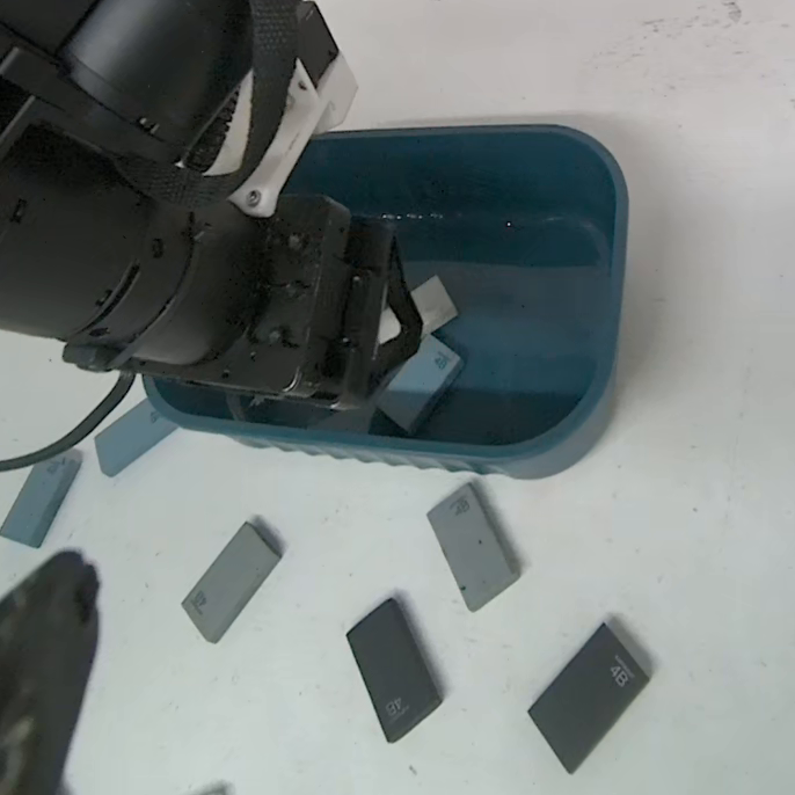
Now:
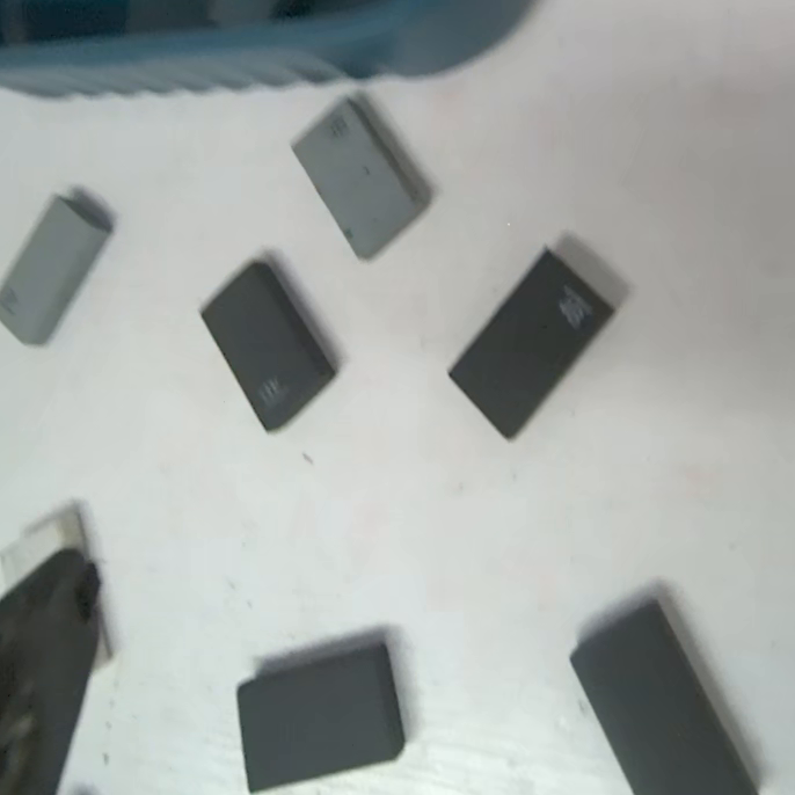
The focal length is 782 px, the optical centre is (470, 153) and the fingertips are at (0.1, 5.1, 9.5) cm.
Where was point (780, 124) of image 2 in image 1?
[766, 555]
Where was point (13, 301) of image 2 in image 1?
[202, 603]
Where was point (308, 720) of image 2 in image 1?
out of view
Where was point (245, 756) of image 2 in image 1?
out of view
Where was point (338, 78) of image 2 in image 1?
[466, 470]
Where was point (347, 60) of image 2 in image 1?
[474, 463]
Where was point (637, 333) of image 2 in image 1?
[664, 700]
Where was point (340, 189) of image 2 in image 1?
[459, 552]
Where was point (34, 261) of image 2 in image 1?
[223, 572]
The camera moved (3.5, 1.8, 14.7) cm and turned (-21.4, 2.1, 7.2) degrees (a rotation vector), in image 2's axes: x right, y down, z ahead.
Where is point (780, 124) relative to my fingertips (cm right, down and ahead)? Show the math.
In image 1: (766, 555)
Lens distortion: small, but non-square pixels can throw off triangulation
Depth ≈ 22.0 cm
Right of the camera = (x - centre x) · depth / focal length = (780 - 470) · 22.0 / 782 = 8.7 cm
Down from the camera = (y - centre y) · depth / focal length = (124 - 153) · 22.0 / 782 = -0.8 cm
From the fingertips = (right, down, depth) - fingertips = (8.7, -0.8, 22.0) - (0.1, 5.1, 9.5) = (8.6, -5.9, 12.5) cm
Between the fingers? no
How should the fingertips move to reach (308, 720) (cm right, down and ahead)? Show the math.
In image 1: out of view, so can't triangulate
Depth ≈ 21.4 cm
Right of the camera ≈ -4.5 cm
Down from the camera ≈ 14.5 cm
From the fingertips = (right, down, depth) - fingertips = (-4.5, 14.5, 21.4) - (0.1, 5.1, 9.5) = (-4.6, 9.4, 11.9) cm
Between the fingers? no
